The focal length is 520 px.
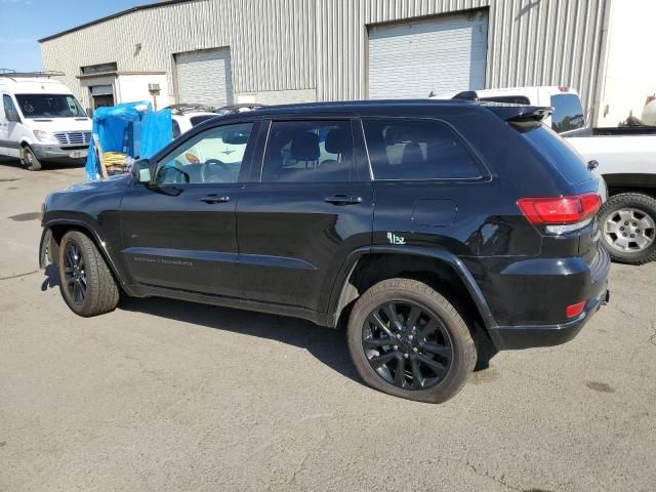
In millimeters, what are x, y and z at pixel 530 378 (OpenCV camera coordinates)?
(1364, 894, 3475)

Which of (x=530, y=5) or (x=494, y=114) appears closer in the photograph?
(x=494, y=114)

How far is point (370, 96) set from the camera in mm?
16391

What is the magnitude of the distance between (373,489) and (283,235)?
1.65 metres

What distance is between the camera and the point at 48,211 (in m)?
4.68

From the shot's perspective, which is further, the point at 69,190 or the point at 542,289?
the point at 69,190

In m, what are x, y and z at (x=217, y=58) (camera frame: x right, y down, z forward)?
(-4.53, -7.69, 21.20)

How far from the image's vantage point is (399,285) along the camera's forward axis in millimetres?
3152

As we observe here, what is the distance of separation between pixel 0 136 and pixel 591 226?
18.7 m

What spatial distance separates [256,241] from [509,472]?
2.07 m

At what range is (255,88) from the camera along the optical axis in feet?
64.9

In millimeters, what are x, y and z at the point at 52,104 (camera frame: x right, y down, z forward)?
(-8688, -4482, 16281)

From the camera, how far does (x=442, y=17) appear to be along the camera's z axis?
14148mm

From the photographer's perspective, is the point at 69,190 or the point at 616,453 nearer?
the point at 616,453

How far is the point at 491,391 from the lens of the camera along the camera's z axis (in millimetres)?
3338

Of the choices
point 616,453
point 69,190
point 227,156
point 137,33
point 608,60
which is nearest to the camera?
point 616,453

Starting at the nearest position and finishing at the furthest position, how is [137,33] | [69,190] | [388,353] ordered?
[388,353], [69,190], [137,33]

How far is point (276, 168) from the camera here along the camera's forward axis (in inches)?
140

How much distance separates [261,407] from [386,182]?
159cm

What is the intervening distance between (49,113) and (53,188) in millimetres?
4579

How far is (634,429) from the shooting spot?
288 centimetres

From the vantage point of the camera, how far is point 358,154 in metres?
3.27

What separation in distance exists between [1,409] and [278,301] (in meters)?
1.87
